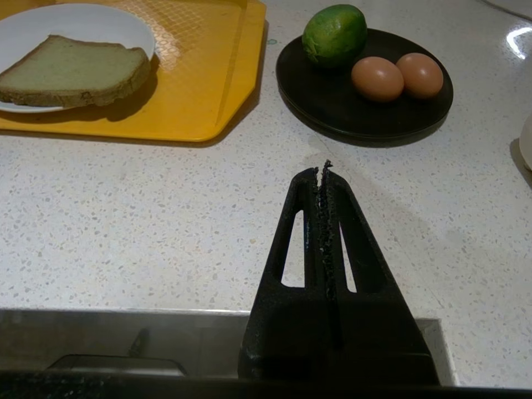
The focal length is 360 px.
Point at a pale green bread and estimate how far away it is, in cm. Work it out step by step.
Position in the image: (73, 73)
Opposite edges: (6, 69), (148, 74)
Apparent size = √((148 − 6)² + (74 − 69)²) = 142 px
Actual size ≈ 14.3 cm
Depth = focal length × actual size / apparent size = 360 × 14.3 / 142 = 36.3 cm
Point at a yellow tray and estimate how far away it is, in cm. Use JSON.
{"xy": [187, 101], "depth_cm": 38.9}
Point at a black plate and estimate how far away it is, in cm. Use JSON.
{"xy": [322, 98], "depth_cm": 38.5}
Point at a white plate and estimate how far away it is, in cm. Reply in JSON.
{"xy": [91, 22], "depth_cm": 43.9}
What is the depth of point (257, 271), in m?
0.287
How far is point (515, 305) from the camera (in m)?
0.283
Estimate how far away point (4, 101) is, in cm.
34.9
